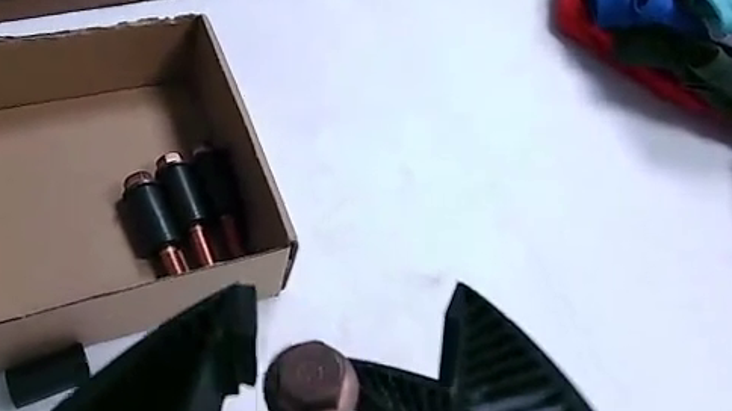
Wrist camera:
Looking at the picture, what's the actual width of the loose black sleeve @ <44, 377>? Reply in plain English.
The breadth of the loose black sleeve @ <44, 377> is about 0.017 m.
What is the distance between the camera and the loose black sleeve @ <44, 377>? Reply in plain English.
Along the camera's viewing axis, the loose black sleeve @ <44, 377> is 0.299 m out.
